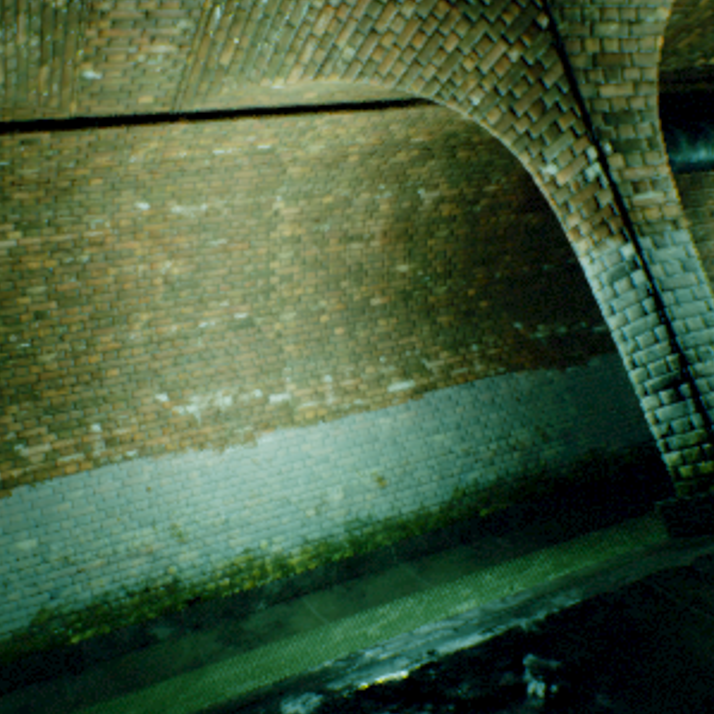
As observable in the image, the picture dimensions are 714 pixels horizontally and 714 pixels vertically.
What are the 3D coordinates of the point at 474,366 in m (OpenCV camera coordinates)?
(1.49, 0.13, 10.25)

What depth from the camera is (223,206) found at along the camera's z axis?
809 cm

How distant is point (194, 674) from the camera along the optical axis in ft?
22.6

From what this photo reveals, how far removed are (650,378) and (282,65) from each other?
3561mm

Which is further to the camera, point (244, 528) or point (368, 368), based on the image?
point (368, 368)

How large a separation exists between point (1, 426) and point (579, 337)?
25.2ft

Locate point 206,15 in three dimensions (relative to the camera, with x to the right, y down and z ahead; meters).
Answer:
(-1.11, -2.47, 5.48)

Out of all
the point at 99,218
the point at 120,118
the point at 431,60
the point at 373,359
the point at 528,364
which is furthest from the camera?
the point at 528,364

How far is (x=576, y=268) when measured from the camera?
1121cm

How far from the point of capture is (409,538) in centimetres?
906

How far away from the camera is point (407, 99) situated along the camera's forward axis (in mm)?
7620

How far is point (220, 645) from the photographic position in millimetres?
7424

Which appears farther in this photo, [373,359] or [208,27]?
[373,359]

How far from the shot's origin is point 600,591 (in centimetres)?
385

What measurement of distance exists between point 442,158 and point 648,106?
160 inches

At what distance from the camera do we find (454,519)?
31.2 feet

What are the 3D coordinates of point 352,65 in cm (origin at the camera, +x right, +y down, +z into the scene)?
(-6, -220, 581)

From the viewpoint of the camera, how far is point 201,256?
8.34 metres

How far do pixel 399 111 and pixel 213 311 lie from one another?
2996 millimetres

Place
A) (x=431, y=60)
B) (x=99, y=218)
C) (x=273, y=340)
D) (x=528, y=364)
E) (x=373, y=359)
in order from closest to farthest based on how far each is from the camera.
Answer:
(x=431, y=60), (x=99, y=218), (x=273, y=340), (x=373, y=359), (x=528, y=364)

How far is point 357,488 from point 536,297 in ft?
12.7

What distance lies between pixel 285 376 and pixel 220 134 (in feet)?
10.4

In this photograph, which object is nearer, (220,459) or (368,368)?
(220,459)
